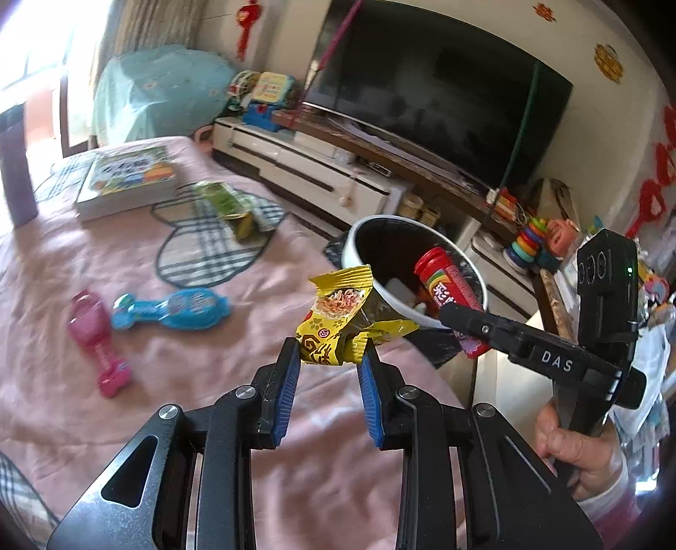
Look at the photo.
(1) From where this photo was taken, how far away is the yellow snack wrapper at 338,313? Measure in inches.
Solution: 4.8 inches.
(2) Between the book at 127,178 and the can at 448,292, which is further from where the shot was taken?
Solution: The book.
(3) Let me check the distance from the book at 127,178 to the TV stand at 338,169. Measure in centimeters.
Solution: 95.0 centimeters.
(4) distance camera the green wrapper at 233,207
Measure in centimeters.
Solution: 28.7 centimeters.
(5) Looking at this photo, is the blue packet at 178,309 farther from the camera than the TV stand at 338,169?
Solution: No.
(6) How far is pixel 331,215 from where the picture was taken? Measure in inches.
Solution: 48.9 inches.
